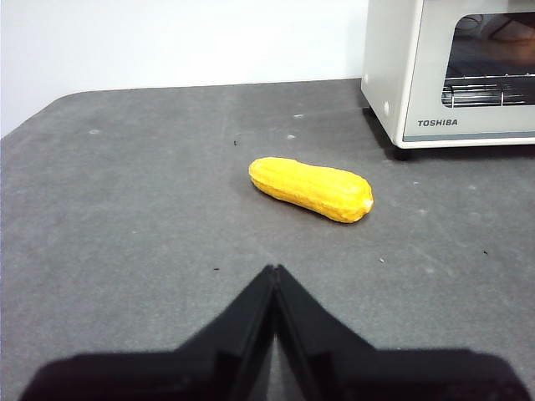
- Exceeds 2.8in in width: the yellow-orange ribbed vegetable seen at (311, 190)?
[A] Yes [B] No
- B
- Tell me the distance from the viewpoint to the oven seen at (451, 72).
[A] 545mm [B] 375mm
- B
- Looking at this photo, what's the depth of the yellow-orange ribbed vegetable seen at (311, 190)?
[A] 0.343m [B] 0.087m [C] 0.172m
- A
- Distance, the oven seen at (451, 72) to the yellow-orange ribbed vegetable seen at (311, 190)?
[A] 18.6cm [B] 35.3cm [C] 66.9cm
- A
